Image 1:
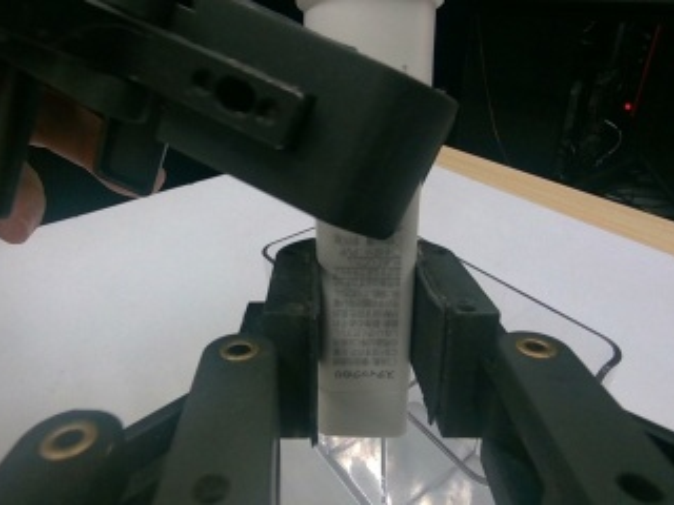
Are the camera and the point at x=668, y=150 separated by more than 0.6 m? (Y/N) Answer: Y
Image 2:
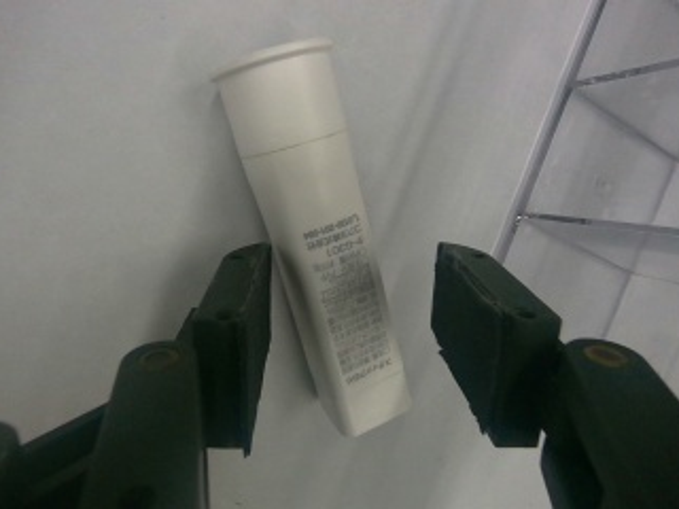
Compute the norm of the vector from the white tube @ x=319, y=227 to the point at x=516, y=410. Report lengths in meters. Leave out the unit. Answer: 0.05
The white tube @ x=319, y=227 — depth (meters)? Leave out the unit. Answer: 0.10
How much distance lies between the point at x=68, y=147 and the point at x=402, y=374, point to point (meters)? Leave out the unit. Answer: 0.09
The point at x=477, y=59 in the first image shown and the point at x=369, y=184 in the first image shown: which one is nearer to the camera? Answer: point at x=369, y=184 in the first image shown
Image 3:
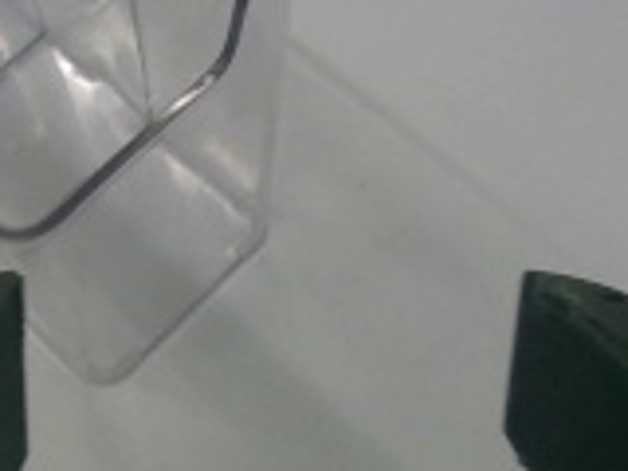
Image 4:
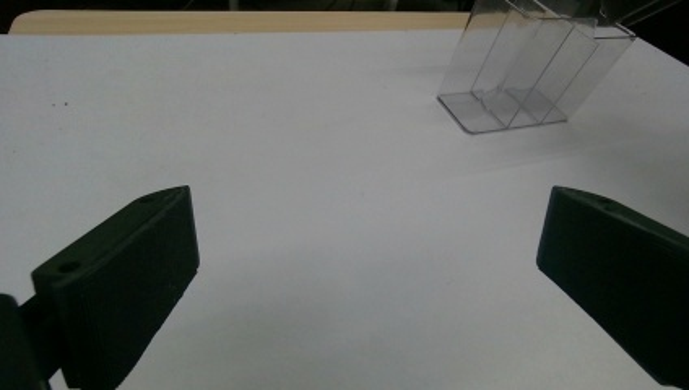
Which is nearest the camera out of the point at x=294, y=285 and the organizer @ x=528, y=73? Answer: point at x=294, y=285
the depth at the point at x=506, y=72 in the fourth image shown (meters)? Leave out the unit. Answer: 0.29
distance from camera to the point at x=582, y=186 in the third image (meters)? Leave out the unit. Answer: 0.22
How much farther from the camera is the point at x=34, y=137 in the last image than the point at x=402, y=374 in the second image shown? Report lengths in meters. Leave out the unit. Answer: 0.12
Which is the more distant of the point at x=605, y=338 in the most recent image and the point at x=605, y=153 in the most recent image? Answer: point at x=605, y=153 in the most recent image
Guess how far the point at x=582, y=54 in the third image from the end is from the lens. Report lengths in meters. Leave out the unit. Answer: 0.15
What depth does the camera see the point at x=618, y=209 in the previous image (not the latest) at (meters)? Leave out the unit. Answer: 0.22
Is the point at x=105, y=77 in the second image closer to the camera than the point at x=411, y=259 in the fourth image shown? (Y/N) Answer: Y
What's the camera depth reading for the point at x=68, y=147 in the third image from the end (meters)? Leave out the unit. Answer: 0.10
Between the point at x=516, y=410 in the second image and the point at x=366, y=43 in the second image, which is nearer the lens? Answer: point at x=516, y=410 in the second image
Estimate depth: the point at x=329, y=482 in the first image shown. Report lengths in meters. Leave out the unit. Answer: 0.22
